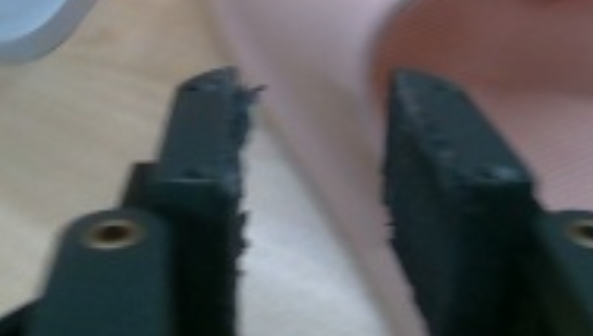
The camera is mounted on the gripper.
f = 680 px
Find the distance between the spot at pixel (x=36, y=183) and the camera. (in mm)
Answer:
214 mm
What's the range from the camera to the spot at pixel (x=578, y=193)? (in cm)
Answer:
17.9 cm
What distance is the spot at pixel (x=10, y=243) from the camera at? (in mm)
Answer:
206 mm
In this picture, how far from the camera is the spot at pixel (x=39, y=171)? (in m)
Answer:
0.216 m
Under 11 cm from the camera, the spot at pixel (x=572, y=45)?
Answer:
No
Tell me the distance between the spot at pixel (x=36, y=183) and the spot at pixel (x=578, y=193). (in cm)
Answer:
15.8 cm
